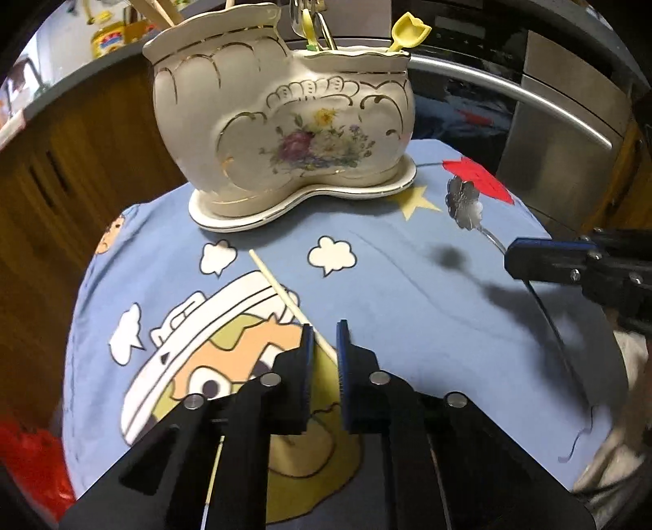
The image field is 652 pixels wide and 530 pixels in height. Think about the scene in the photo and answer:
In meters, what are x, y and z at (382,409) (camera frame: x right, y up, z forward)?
(0.017, -0.043, 0.068)

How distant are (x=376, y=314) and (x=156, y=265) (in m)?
0.16

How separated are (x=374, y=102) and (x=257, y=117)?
6.4 cm

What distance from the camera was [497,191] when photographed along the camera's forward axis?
0.20 metres

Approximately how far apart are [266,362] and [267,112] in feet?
0.42

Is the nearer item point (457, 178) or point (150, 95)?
point (457, 178)

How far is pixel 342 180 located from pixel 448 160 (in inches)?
6.05

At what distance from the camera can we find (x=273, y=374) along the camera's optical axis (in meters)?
0.08

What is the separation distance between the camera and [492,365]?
10.9cm

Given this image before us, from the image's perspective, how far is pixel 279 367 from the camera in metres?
0.09

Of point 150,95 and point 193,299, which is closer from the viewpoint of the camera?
point 193,299

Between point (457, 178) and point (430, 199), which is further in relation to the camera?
point (430, 199)

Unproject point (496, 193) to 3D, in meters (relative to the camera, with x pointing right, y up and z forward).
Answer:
(0.170, 0.076, 0.201)

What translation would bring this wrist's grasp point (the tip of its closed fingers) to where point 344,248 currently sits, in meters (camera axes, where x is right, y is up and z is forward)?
(0.012, 0.049, 0.036)

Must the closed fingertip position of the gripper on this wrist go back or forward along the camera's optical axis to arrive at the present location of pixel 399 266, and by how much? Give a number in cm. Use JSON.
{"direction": "forward", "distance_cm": 2.4}

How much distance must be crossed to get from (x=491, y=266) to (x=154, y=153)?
0.85 m

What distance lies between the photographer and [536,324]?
118mm

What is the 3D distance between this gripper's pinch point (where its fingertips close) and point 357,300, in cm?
2.7

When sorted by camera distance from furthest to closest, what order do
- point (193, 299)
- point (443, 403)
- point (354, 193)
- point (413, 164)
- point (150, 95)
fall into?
1. point (150, 95)
2. point (413, 164)
3. point (354, 193)
4. point (193, 299)
5. point (443, 403)

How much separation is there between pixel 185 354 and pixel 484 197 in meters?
0.27

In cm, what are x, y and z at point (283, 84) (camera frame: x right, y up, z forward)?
(-2.2, 9.7, 10.5)

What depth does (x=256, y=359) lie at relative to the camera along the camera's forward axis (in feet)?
0.40

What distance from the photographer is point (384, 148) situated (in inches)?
5.59

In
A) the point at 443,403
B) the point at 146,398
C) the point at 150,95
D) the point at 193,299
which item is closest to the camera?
the point at 443,403

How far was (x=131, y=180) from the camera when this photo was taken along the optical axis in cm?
54.2

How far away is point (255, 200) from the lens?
15.4 cm

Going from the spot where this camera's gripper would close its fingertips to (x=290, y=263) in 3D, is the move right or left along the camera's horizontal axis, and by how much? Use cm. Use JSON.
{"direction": "left", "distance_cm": 2.3}
